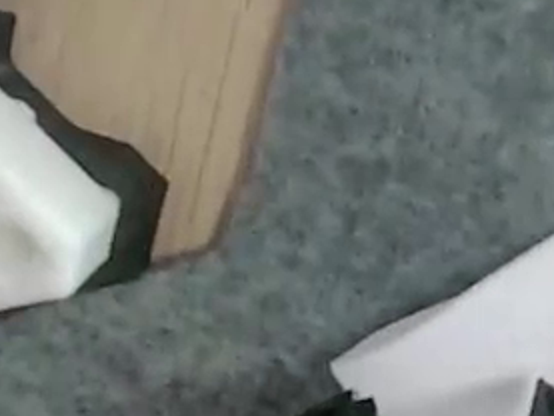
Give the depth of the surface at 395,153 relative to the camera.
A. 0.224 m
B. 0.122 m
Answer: B
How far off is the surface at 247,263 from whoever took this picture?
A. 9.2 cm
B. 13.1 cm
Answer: B
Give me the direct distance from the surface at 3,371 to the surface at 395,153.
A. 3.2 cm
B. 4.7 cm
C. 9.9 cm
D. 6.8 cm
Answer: D
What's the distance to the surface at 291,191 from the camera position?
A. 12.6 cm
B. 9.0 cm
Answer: A
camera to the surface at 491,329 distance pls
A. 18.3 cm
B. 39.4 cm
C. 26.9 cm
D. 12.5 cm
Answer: D
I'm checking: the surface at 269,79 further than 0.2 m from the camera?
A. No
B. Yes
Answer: A
